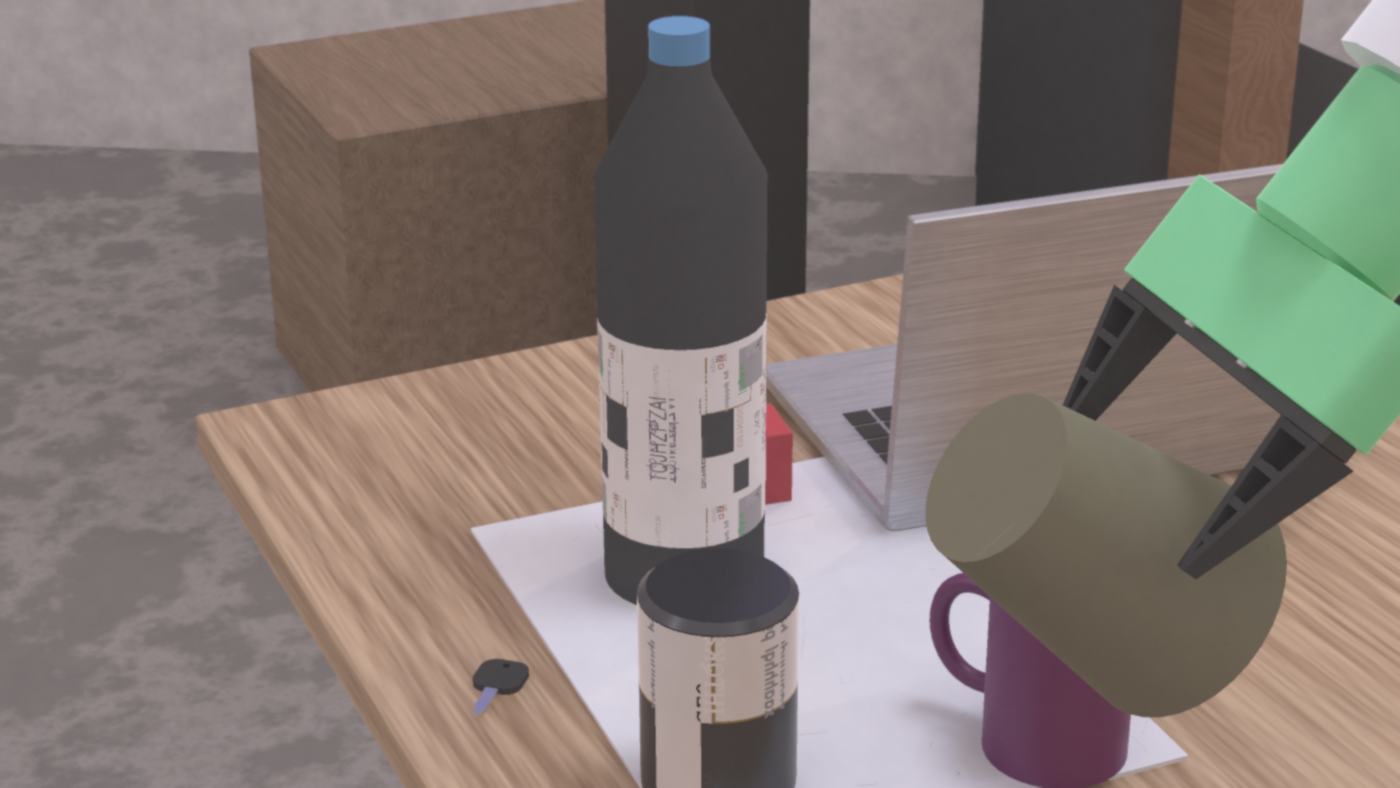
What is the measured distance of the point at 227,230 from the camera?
4.09 meters

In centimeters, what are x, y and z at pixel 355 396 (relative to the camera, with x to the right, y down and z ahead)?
(-21.9, 0.2, 151.3)

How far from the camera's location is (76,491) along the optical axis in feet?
10.68

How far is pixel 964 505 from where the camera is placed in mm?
797

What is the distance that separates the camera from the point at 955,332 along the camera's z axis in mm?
1286

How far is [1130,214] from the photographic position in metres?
1.28

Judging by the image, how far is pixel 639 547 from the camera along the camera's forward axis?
1.26 metres

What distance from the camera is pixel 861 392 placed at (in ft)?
4.86

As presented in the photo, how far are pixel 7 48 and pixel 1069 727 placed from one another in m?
3.67

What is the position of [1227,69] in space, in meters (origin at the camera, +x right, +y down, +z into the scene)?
(0.560, -0.345, 2.531)

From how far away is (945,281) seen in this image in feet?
4.16

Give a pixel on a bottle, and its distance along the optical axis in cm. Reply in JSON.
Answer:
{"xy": [680, 318], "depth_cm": 119.5}

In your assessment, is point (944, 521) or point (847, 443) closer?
point (944, 521)

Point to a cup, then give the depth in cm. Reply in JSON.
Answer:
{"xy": [1102, 553], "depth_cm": 77.6}

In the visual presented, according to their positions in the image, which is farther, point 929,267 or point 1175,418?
point 1175,418

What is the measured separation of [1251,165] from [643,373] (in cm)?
153.9

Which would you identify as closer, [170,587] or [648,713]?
[648,713]

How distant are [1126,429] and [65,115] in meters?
3.43

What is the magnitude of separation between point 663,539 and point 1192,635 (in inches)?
19.41
